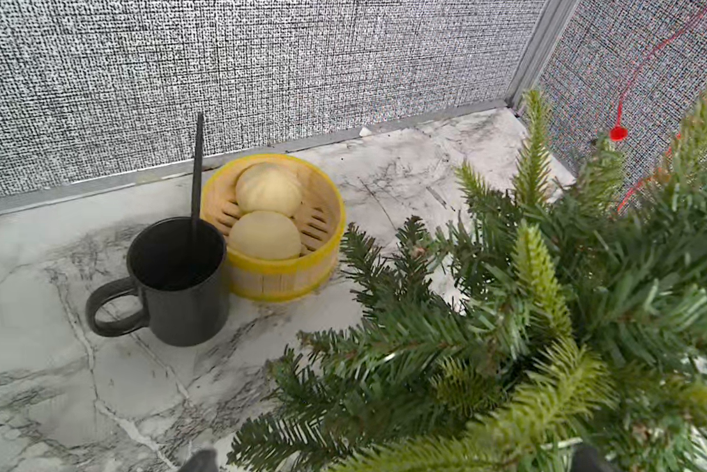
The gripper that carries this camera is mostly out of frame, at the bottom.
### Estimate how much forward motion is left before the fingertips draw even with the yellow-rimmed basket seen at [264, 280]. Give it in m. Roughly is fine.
0.31 m

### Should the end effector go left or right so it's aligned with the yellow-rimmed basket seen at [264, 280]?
left

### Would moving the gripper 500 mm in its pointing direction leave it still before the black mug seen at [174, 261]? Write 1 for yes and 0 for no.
0

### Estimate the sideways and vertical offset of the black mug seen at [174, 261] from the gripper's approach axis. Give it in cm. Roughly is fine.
20 cm left, then 13 cm down

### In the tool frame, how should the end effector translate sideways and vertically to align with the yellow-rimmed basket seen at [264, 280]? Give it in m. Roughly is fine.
0.13 m left, then 0.16 m down

